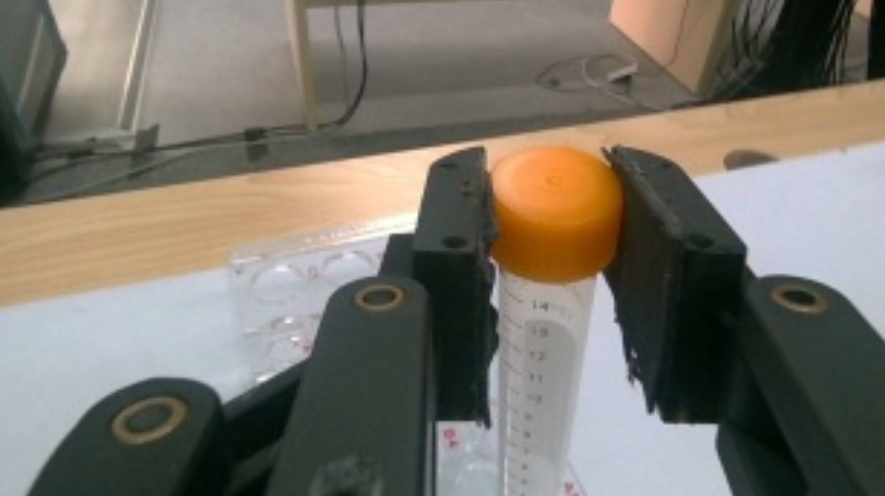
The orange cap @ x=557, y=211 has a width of 0.018 metres.
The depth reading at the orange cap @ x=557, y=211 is 0.089 metres.
